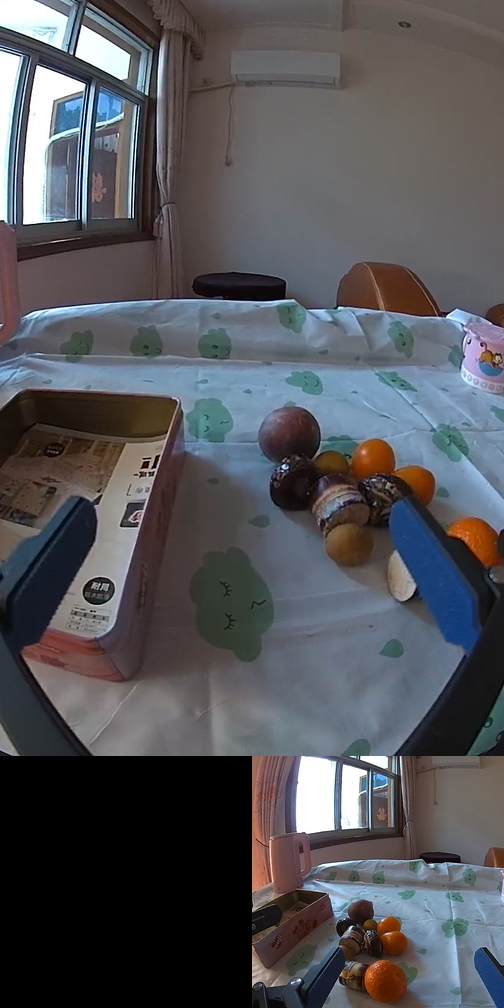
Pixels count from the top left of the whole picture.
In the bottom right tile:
camera to the brown round fruit at 360,908 distance pls
I need it in centimetres. Leave out the unit.
26.8
Estimate how far from the lens the pink kettle at 289,862 is. I need it in centimetres. Leave out the unit.
52.0
If I'm looking through this camera, how far away is the large orange at 386,980? I need it in centimetres. Leave out the unit.
12.4
What is the distance between the camera and the spot at pixel 452,928? I need it in centimetres. Leave out the unit.
23.6
Please report the distance between the lens and the spot at pixel 476,849. I need it in centimetres. Leave out the unit.
206.0
How far away does the spot at pixel 357,796 sit from the point where this was shot? I need it in centimetres. Leave out the unit.
177.4
Q: distance between the pink kettle at 289,862 and the large orange at 386,980? I need it in centimetres. Leave out the unit.
54.9
